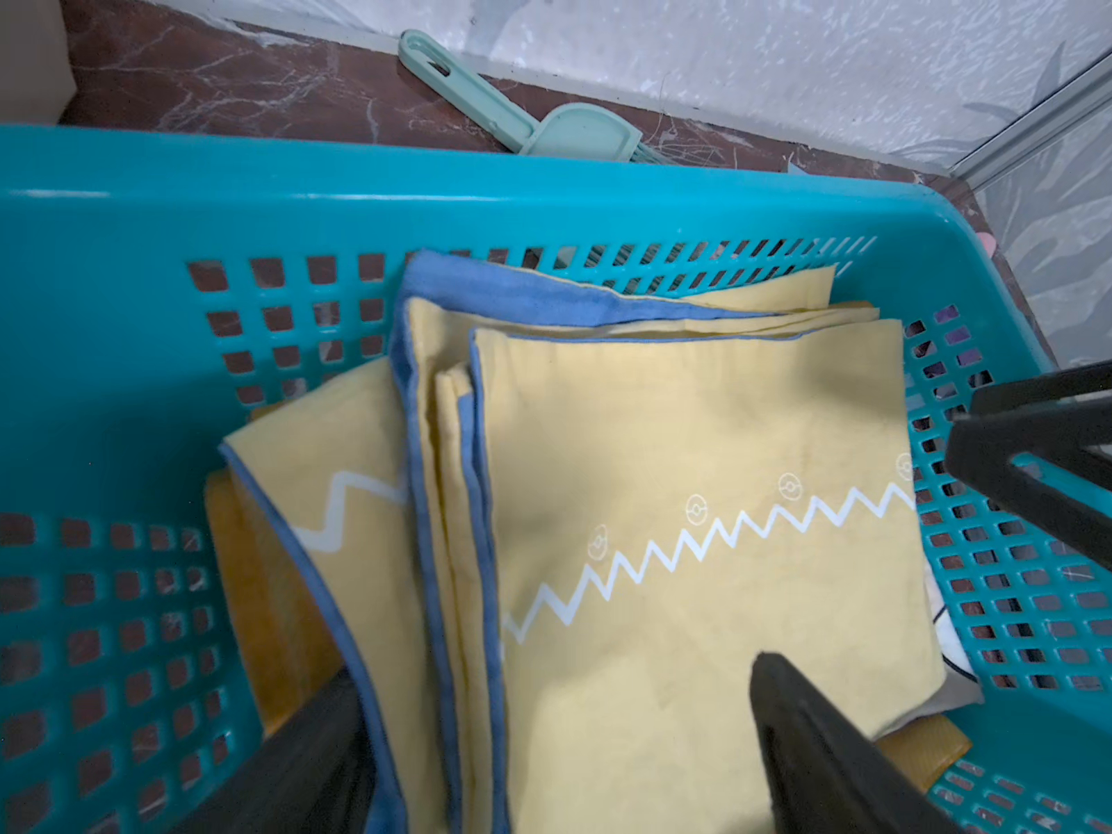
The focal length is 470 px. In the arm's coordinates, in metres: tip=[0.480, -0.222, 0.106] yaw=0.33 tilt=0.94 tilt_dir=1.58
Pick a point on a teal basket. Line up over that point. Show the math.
Teal basket: at (142, 285)
Going straight down, the gripper lands at: (520, 668)
Error right in the image ≈ -0.088 m
Error up in the image ≈ 0.064 m
Image right, in the arm's axes = (cos(yaw), sin(yaw)) = (cos(0.33), sin(0.33)) = (0.946, 0.324)
Image up, in the arm's axes = (-sin(yaw), cos(yaw)) = (-0.324, 0.946)
Move = error right * image right + error up * image up = -0.088 * (0.946, 0.324) + 0.064 * (-0.324, 0.946) = (-0.104, 0.032) m
Target = tip + move = (0.480, -0.222) + (-0.104, 0.032) = (0.376, -0.190) m
Distance to move = sqrt((-0.104)^2 + 0.032^2) = 0.109 m
Lined up before moving (within 0.02 m)? 0.109 >= 0.02, so no
